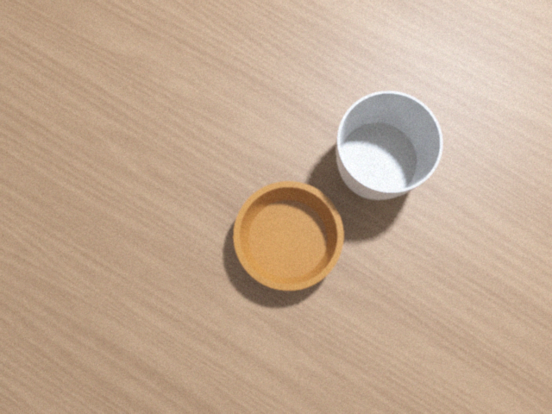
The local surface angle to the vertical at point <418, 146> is 9°.
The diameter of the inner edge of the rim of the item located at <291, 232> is 0.066 m.
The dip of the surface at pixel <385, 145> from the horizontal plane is 0°.
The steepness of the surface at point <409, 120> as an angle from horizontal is 84°.
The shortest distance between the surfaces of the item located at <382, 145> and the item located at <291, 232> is 0.017 m.
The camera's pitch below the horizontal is 80°.
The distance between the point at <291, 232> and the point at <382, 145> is 0.090 m.
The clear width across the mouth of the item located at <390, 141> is 0.064 m.
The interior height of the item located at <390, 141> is 0.048 m.
